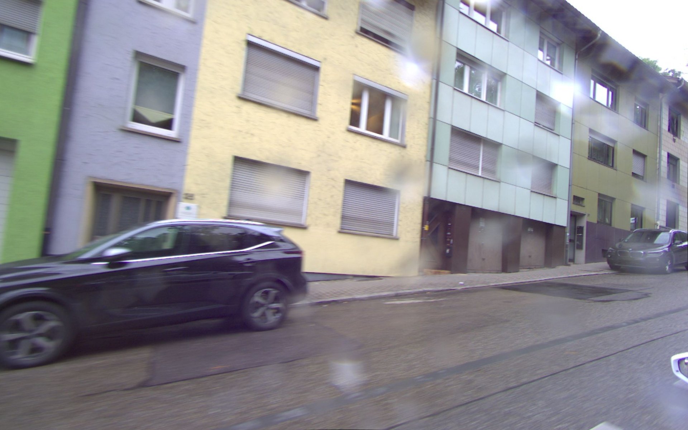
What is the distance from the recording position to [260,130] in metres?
8.52

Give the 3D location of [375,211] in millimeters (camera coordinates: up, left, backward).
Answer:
(168, -855, -10380)

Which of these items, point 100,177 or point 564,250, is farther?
point 564,250

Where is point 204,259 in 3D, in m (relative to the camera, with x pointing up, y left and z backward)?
(-0.54, 1.91, -4.72)

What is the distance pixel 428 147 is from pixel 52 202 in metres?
9.44

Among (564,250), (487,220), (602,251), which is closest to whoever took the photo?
(487,220)

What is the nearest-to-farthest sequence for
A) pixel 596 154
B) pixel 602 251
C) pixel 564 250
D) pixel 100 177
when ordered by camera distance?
pixel 100 177 → pixel 602 251 → pixel 564 250 → pixel 596 154

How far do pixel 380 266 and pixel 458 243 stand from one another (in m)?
3.30

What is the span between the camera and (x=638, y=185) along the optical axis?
62.4 feet

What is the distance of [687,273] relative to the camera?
37.9 feet

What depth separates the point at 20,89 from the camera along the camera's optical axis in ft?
20.6

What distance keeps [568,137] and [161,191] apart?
635 inches

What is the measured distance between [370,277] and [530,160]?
9.15 meters

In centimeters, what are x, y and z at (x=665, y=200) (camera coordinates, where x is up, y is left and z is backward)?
(98, -1927, -2133)

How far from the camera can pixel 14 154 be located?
6219 millimetres

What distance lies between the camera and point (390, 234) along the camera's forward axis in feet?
34.4

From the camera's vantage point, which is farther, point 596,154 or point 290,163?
point 596,154

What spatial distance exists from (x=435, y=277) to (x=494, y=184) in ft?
16.5

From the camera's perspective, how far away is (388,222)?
1064cm

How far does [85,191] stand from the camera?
6788 millimetres

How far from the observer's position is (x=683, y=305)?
6507 millimetres

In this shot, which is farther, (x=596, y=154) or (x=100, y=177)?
(x=596, y=154)

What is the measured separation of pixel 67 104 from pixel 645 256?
17776mm
